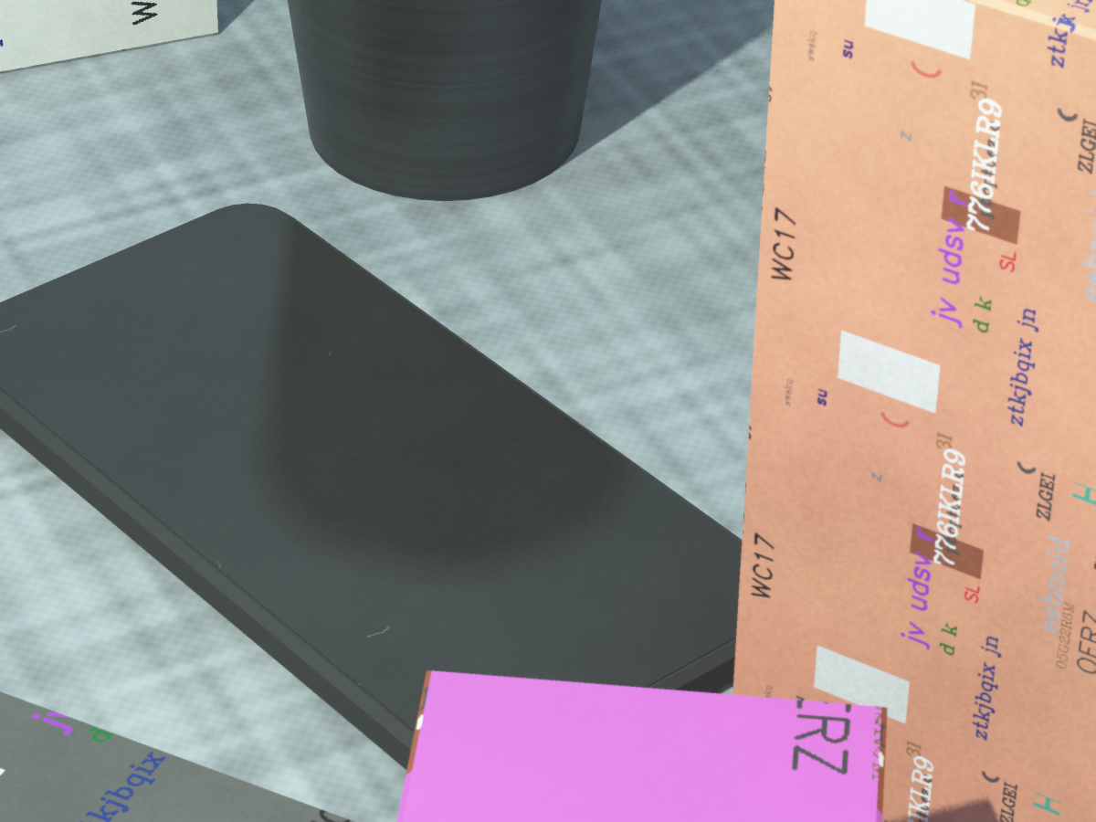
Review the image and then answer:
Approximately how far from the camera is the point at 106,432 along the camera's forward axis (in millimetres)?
647

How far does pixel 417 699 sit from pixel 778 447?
0.114 meters

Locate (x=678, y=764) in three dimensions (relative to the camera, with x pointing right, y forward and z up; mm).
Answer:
(16, 473, -44)

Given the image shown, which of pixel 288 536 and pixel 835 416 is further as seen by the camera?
pixel 288 536

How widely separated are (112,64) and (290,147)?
48 millimetres

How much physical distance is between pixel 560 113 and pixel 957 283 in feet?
0.855

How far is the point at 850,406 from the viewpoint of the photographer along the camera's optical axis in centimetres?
48.7

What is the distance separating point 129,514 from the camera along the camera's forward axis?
631 mm

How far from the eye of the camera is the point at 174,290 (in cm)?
68.1

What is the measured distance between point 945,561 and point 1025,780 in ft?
0.114

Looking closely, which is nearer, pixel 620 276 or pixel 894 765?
pixel 894 765

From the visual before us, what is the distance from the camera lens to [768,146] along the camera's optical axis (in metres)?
0.472

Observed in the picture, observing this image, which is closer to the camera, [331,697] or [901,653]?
[901,653]

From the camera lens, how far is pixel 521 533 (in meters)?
0.626

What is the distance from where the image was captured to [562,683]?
1.592 feet

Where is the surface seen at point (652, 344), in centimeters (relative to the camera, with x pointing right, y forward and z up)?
(1.9, 68.4, 1.2)

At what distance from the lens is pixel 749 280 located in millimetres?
701

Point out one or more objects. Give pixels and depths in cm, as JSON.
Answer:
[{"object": "phone", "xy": [357, 476], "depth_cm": 63.8}]
